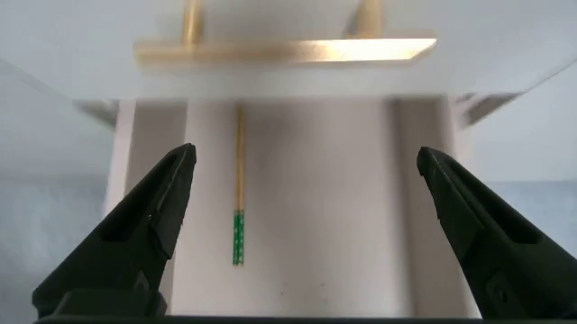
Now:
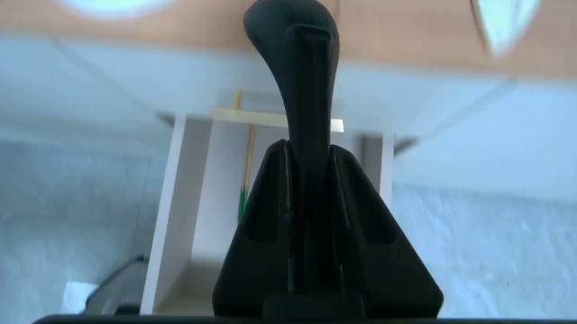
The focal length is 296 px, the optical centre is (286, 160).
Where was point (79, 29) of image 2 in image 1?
out of view
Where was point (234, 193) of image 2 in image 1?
[226, 221]
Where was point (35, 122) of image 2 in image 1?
out of view
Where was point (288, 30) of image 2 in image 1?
moved
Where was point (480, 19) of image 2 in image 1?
out of view
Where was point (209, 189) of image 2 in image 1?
[189, 219]
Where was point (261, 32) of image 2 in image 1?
moved
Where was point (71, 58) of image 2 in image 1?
out of view
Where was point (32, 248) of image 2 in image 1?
out of view
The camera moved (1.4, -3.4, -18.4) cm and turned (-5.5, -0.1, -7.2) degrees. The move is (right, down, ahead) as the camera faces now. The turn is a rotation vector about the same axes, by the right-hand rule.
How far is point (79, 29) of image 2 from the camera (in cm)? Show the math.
Match in image 1: out of view, so can't triangulate
Depth ≈ 22.9 cm
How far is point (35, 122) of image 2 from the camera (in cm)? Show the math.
Match in image 1: out of view, so can't triangulate
Depth ≈ 62.3 cm
